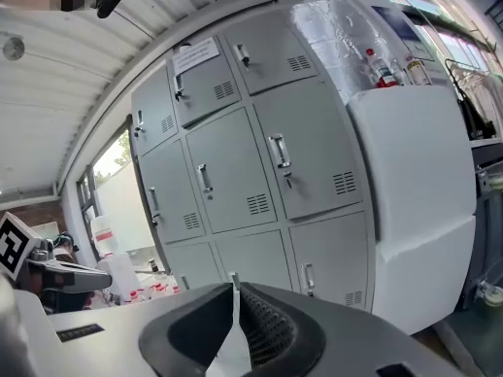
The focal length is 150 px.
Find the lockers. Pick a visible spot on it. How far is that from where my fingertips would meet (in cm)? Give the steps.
Where the fingertips would meet: pixel (232, 278), depth ~ 10.7 cm
Lockers: pixel (244, 170), depth ~ 49.2 cm
Forward = object depth - fingertip depth = 49.2 - 10.7 = 38.5 cm
Right of the fingertips ~ 1.4 cm
Down from the fingertips ~ -18.7 cm
Distance = sqrt(forward**2 + right**2 + down**2) = sqrt(38.5**2 + 1.4**2 + (-18.7)**2) = 42.8 cm
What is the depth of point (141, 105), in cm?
58.1
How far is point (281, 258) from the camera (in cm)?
50.5
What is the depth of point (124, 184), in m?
1.749
